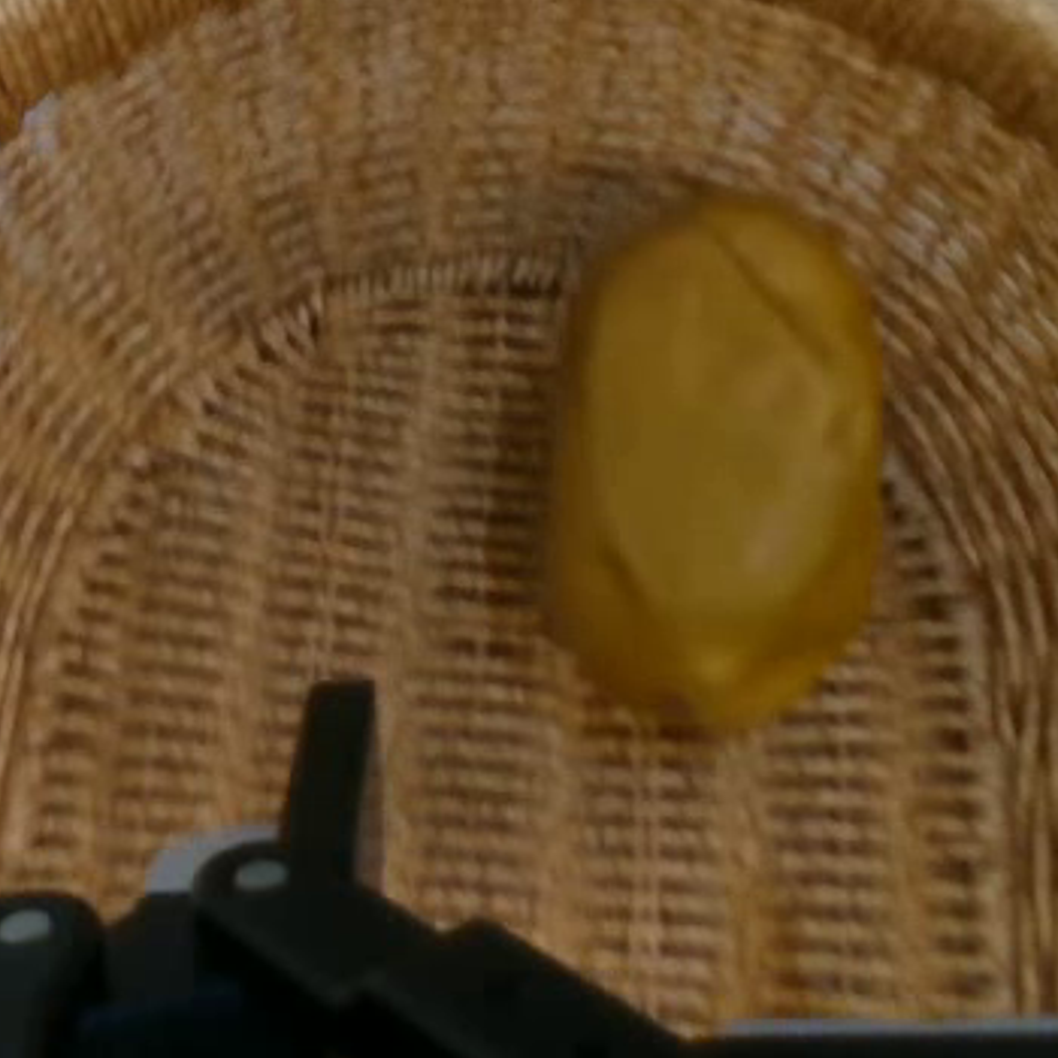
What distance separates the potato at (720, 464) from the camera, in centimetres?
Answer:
about 27.6 cm
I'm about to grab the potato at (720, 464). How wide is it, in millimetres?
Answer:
about 51 mm
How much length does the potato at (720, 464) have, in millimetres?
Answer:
about 89 mm
